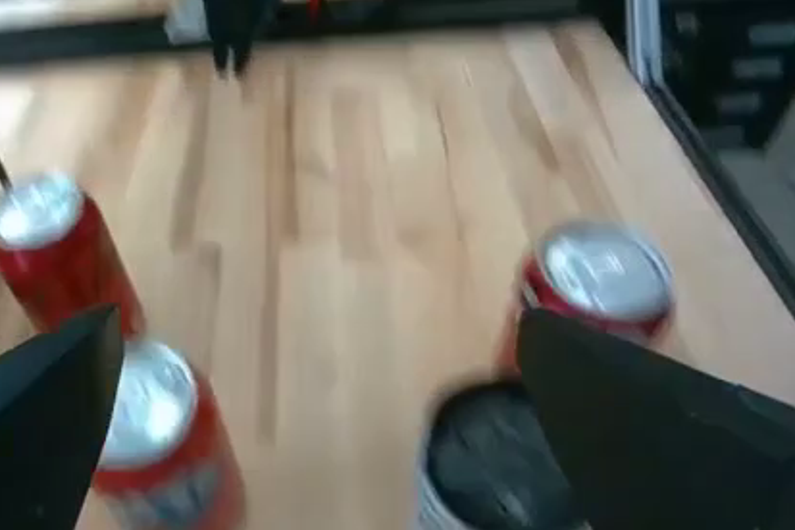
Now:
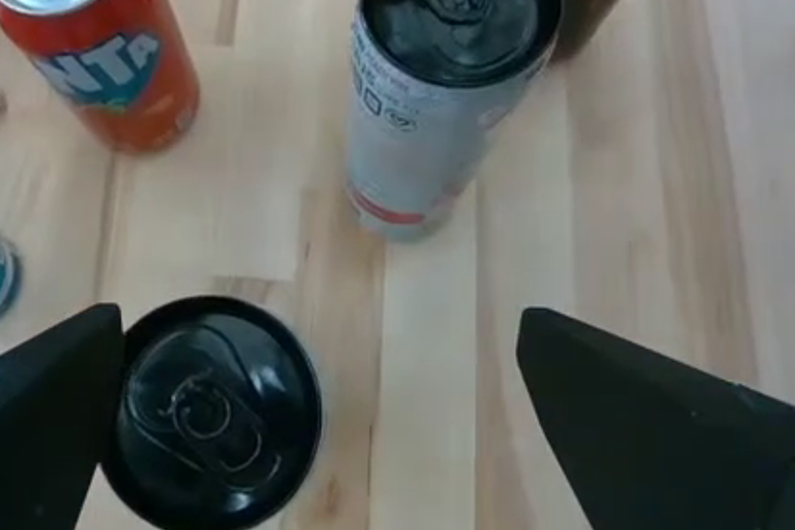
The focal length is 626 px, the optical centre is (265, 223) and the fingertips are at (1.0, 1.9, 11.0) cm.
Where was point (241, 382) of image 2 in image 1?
out of view
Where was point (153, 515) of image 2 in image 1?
out of view
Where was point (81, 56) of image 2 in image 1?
[151, 496]
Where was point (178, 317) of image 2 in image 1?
out of view
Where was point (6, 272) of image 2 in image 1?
out of view
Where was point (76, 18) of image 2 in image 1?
[154, 468]
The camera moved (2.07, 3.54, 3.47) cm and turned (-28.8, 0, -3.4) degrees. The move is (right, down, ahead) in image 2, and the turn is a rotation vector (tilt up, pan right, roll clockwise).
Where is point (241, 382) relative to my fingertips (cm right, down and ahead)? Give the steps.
Same point in image 1: out of view, so can't triangulate
Estimated depth ≈ 14.4 cm
Right of the camera = (x − centre x) × depth ÷ focal length = (241 − 265) × 14.4 ÷ 626 = -0.6 cm
Down from the camera = (y − centre y) × depth ÷ focal length = (382 − 223) × 14.4 ÷ 626 = 3.7 cm
Offset = (right, down, depth) − fingertips = (-0.6, 3.7, 14.4) − (1.0, 1.9, 11.0) = (-1.6, 1.8, 3.4) cm
Between the fingers? no
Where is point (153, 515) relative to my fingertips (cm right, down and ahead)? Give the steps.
Same point in image 1: out of view, so can't triangulate
Estimated depth ≈ 13.9 cm
Right of the camera = (x − centre x) × depth ÷ focal length = (153 − 265) × 13.9 ÷ 626 = -2.5 cm
Down from the camera = (y − centre y) × depth ÷ focal length = (515 − 223) × 13.9 ÷ 626 = 6.5 cm
Offset = (right, down, depth) − fingertips = (-2.5, 6.5, 13.9) − (1.0, 1.9, 11.0) = (-3.5, 4.6, 2.9) cm
Between the fingers? no
